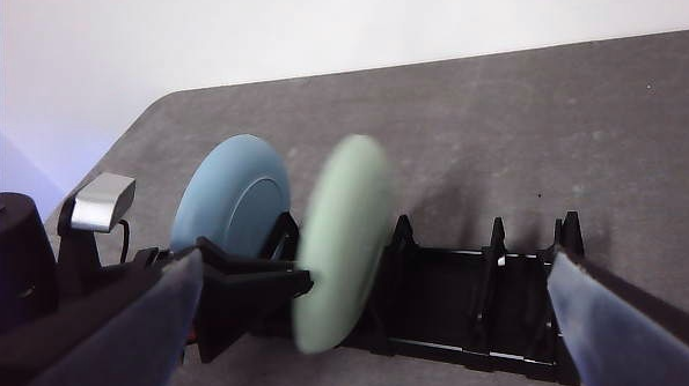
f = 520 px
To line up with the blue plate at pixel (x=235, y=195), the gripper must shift left.
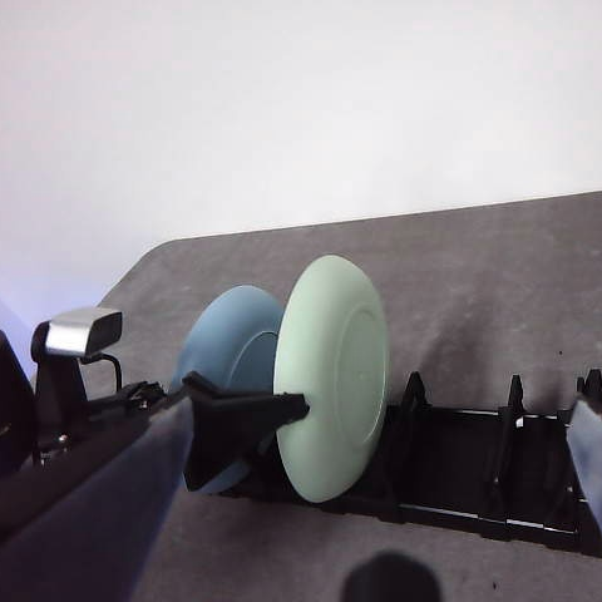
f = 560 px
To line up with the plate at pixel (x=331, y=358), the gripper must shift left.
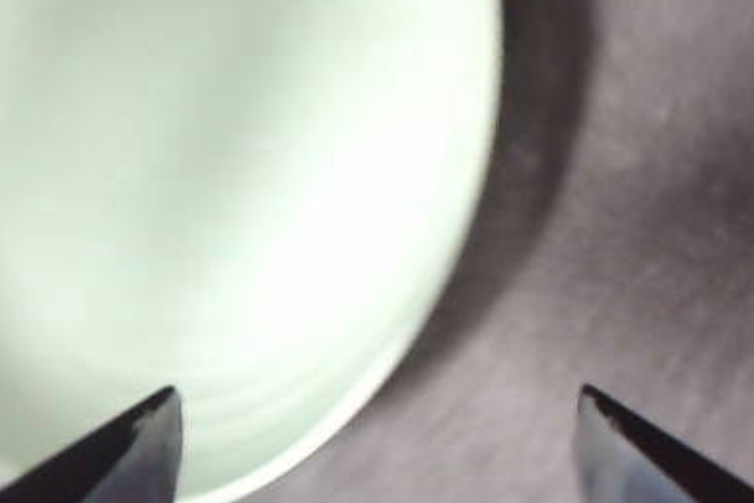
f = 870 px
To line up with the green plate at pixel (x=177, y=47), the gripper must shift left.
